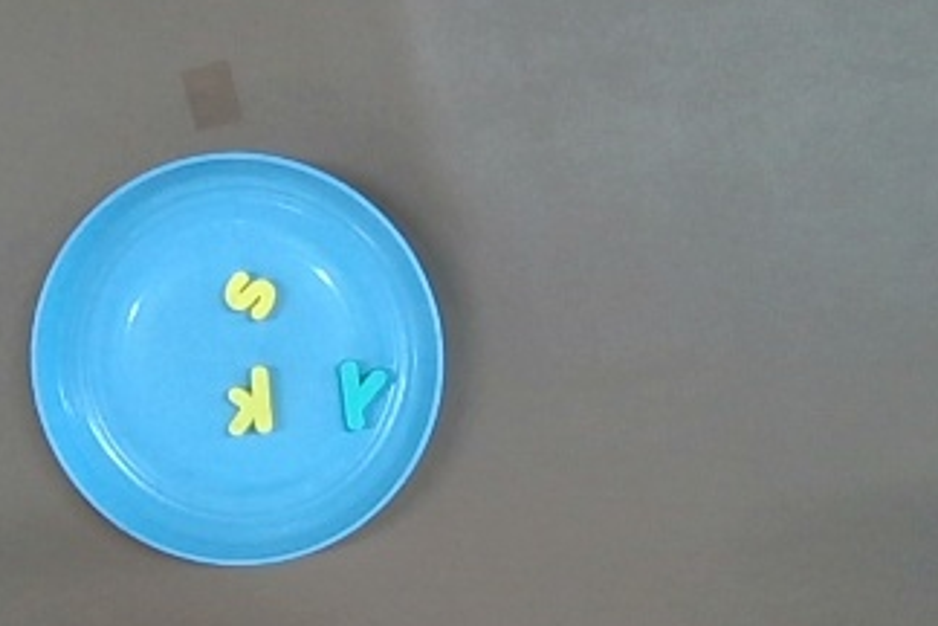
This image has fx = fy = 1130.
Width across the blue plate at pixel <233, 279>, please.
[1] 69.5 centimeters [2] 19.7 centimeters [3] 10.5 centimeters [4] 37.0 centimeters

2

What's the z-distance of the blue plate at pixel <233, 279> from the camera?
[1] 21.6 centimeters [2] 55.1 centimeters [3] 34.5 centimeters

2

